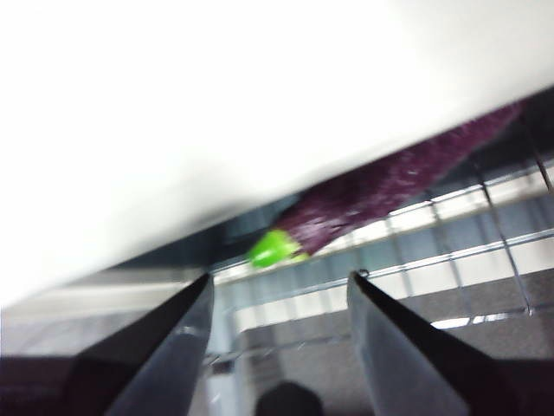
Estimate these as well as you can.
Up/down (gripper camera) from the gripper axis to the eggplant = Up.
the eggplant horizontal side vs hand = Right.
